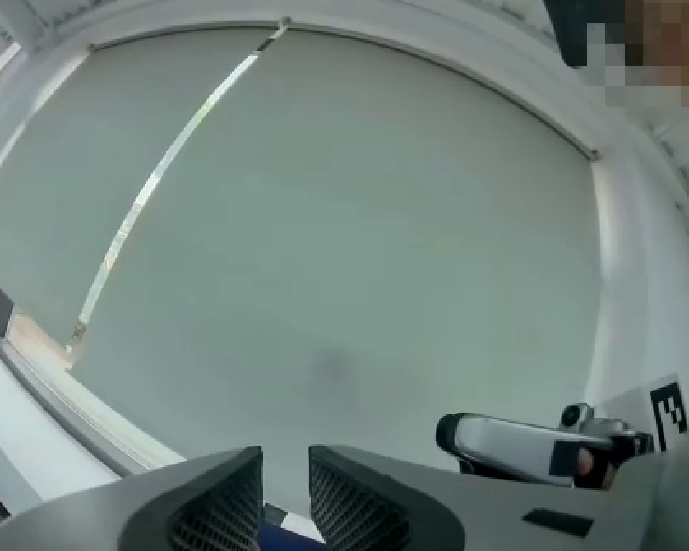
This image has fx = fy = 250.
What's the depth of the spot at [92, 273] in this frame? Report lengths in centimetres. Tell me briefly.
Maybe 56.8 centimetres.

What depth would a depth sensor at the camera report for the spot at [421, 112]? Report lengths in centimetres. Answer in a sentence.
The spot at [421, 112] sits about 93.6 centimetres away.

How far away does the spot at [451, 196] sit from the point where this was shot? Report lengths in centimetres. Answer in a sentence.
It's roughly 82.0 centimetres from the lens.

Tell me: the spot at [487, 163] or the spot at [365, 282], which is nearer the camera? Answer in a sentence.
The spot at [365, 282] is closer.

Say the depth of the spot at [352, 124]. Report lengths in centimetres. Tell me briefly.
Around 86.5 centimetres.

